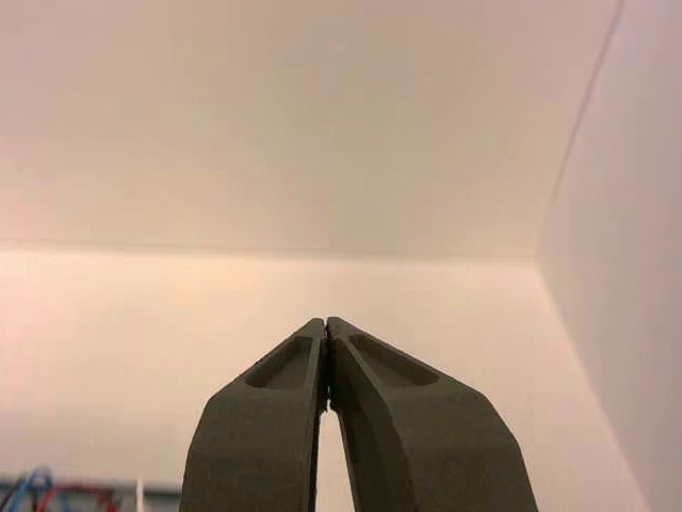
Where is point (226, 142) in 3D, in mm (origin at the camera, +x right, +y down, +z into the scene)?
(-138, -137, 534)

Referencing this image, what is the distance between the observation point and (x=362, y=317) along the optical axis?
1.788ft

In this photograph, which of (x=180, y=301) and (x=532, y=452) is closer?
(x=532, y=452)

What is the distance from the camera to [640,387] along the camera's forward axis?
42.3cm

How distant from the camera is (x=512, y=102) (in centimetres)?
50.6

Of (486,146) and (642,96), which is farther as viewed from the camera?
(486,146)

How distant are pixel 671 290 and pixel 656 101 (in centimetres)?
16.2

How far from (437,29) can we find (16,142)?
0.523 m

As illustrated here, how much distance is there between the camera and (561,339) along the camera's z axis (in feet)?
1.732

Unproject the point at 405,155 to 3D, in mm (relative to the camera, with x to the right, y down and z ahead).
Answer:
(74, -119, 541)

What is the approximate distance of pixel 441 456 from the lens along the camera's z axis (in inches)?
2.82

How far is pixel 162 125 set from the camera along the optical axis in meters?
0.524

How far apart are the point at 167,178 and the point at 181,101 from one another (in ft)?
0.346

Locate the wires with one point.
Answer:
(45,492)

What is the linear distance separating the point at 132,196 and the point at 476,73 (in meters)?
0.445

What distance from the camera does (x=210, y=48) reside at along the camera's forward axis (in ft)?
1.552

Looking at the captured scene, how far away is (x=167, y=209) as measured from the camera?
592 millimetres

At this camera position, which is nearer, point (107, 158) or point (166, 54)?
point (166, 54)
